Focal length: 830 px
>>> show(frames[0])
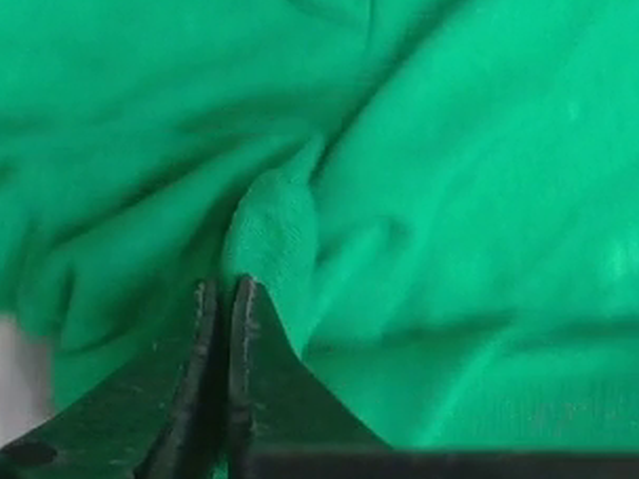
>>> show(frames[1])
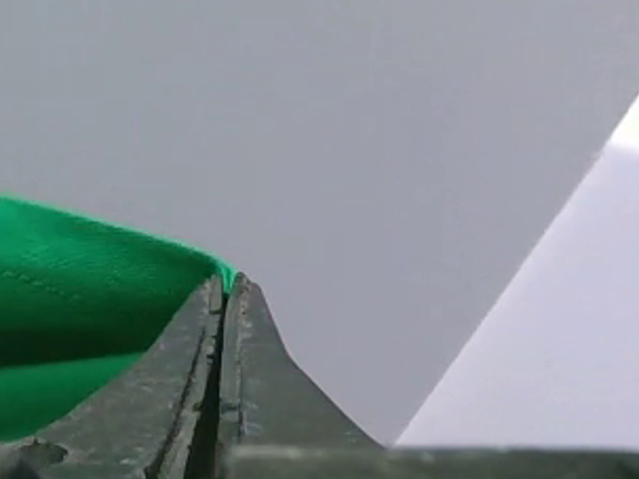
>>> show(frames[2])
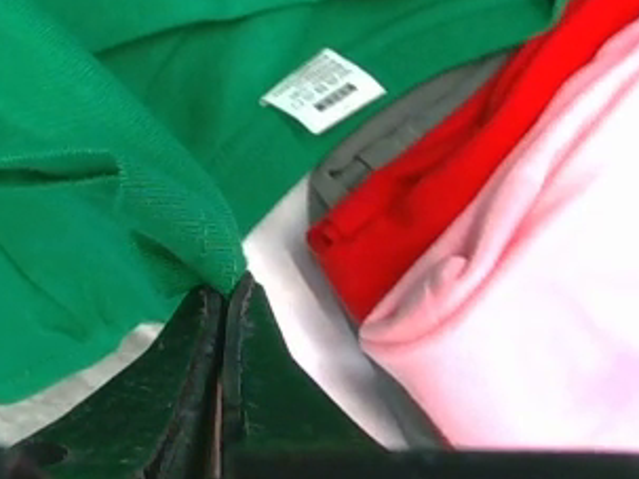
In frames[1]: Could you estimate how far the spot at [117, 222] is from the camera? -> The spot at [117, 222] sits about 81.0 centimetres away.
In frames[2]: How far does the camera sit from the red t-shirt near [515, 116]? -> It's 26.4 centimetres away.
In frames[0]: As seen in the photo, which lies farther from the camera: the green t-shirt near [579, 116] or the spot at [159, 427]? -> the green t-shirt near [579, 116]
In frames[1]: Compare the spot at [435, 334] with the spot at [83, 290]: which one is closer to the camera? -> The spot at [83, 290], I think.
